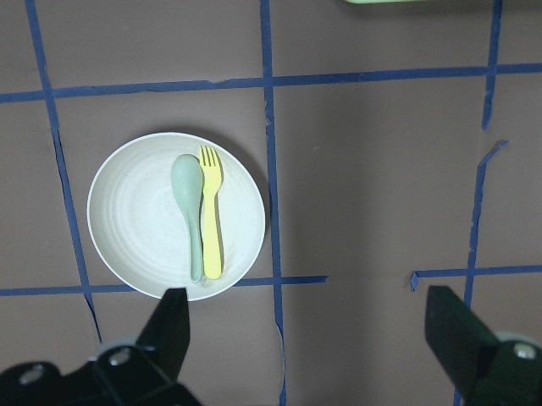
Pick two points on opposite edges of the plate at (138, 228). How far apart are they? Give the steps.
True size ~ 20.0 cm
Edge pixels: (87, 216), (264, 216)
Size in the image = 264 - 87 = 177 px
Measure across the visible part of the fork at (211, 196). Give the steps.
True size ~ 15.7 cm
Edge pixels: (210, 147), (215, 279)
Size in the image = sqrt((215 - 210)**2 + (279 - 147)**2) = 132 px
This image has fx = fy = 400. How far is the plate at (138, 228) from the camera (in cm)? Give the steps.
Distance from the camera = focal length * true size / size in the image = 400 * 20.0 / 177 = 45.2 cm
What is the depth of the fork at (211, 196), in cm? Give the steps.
Distance from the camera = focal length * true size / size in the image = 400 * 15.7 / 132 = 47.6 cm
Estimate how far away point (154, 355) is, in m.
0.11
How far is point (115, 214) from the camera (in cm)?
46.4
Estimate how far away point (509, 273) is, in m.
0.49
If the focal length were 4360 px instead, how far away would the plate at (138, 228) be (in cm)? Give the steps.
Distance from the camera = focal length * true size / size in the image = 4360 * 20.0 / 177 = 492.7 cm
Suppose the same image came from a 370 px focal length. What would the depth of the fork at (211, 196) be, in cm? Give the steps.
Distance from the camera = focal length * true size / size in the image = 370 * 15.7 / 132 = 44.0 cm
